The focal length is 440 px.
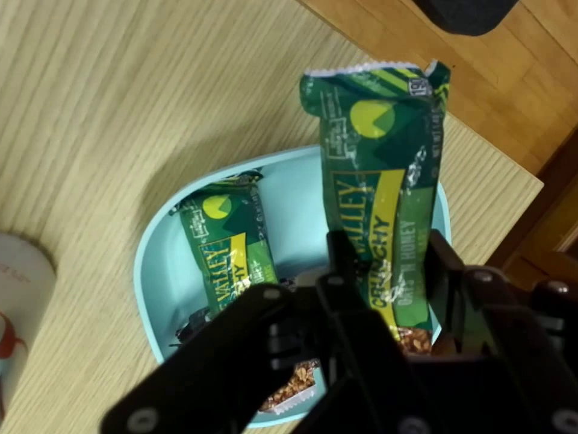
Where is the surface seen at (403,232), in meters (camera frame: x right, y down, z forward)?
(0.039, 0.005, 0.149)

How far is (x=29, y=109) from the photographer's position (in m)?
0.213

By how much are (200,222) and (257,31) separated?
3.99 inches

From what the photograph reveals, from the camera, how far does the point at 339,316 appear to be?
0.102m

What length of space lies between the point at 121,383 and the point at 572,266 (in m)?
1.042

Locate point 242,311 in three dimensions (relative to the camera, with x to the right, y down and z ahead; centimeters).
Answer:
(-1.2, 2.4, 11.4)

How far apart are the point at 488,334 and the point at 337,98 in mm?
80

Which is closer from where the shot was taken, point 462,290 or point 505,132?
point 462,290

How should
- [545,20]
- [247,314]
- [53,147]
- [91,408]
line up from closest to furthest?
[247,314] < [53,147] < [91,408] < [545,20]

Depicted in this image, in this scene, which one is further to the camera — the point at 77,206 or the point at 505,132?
the point at 505,132

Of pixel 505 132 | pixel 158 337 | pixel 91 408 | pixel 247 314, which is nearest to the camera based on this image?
pixel 247 314

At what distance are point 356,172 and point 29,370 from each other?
0.801 ft

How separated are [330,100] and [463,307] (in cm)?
7.3

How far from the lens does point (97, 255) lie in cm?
25.2

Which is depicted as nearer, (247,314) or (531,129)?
(247,314)

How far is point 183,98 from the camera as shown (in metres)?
0.228

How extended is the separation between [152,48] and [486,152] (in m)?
0.212

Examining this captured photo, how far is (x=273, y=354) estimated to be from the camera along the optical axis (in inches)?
4.66

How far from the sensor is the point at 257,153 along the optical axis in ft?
0.817

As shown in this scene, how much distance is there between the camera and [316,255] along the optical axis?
0.285 meters

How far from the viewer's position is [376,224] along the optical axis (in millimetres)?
148

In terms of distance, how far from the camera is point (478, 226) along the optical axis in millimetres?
309

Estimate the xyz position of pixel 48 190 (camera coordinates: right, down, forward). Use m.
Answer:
(-0.124, -0.014, 0.231)
